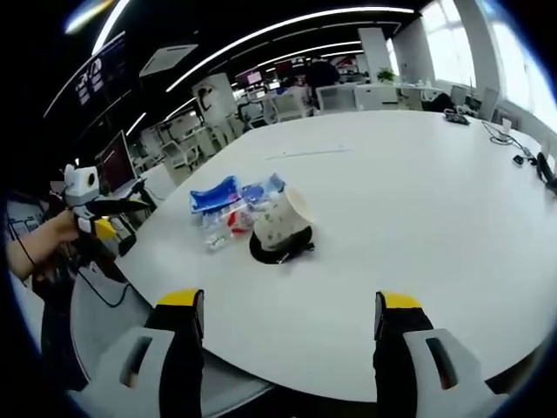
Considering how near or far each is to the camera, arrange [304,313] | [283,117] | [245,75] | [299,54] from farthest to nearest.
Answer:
[299,54] → [245,75] → [283,117] → [304,313]

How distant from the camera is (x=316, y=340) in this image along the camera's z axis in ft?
0.558

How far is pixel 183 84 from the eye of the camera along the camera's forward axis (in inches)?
154.47

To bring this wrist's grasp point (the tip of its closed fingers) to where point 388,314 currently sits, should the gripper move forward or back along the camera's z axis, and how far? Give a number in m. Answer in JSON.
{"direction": "back", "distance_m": 0.052}

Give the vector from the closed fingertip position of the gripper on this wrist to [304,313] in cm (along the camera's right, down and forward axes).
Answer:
(1.0, 7.0, 7.3)

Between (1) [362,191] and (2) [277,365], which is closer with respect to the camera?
(2) [277,365]

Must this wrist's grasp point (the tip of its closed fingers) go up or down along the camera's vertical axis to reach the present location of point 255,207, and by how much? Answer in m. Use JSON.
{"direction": "up", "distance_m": 0.065}

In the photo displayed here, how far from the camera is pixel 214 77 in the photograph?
418.5 cm

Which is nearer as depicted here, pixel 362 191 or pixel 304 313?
pixel 304 313

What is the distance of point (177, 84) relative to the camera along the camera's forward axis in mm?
3854

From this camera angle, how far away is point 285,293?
0.232 meters

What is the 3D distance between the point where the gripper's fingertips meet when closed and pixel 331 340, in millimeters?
103

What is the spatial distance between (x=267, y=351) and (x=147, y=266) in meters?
0.391

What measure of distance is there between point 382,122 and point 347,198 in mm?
573

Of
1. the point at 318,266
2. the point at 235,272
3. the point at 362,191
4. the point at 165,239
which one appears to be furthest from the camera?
the point at 165,239

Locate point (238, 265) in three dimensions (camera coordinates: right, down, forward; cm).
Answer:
(-8.1, 8.9, 29.4)

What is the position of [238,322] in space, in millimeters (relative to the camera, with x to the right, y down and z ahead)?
(-65, 150, 211)

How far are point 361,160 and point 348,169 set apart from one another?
5.7 cm

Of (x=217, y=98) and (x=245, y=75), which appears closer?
(x=245, y=75)

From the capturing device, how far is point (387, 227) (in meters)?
0.262

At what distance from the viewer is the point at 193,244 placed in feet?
1.230

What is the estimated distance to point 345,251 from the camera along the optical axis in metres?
0.257

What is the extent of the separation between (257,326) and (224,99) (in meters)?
5.960

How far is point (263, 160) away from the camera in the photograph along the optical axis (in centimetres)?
63.3

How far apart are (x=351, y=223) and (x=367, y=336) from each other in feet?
0.607

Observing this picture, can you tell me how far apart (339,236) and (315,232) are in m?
0.042

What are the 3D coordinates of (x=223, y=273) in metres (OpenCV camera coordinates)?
(-0.108, 0.103, 0.289)
